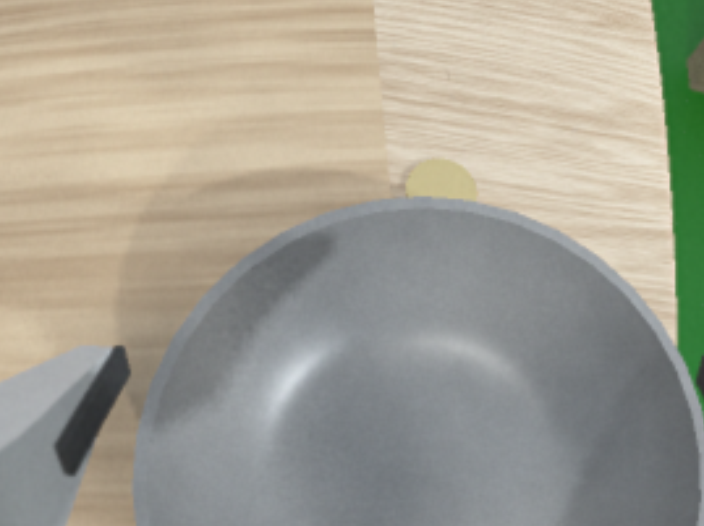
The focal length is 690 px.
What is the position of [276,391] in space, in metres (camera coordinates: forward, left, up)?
(0.167, 0.019, -0.031)

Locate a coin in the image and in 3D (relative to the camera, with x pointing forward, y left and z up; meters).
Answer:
(440, 181), at (0.196, -0.025, 0.023)

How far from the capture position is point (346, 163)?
0.647 ft

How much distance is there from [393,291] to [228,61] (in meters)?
0.091

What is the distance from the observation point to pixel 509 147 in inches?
8.02

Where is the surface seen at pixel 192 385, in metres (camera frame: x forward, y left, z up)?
(0.152, 0.036, -0.027)

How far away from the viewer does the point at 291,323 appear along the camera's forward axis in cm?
16.7

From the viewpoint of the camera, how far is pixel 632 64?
21.8 centimetres

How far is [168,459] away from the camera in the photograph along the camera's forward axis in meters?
0.145

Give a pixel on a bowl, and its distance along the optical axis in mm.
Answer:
(422, 425), 170 mm

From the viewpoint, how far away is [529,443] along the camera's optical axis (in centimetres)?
17.0

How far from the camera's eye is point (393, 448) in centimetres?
16.8

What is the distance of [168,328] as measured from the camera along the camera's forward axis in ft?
0.587
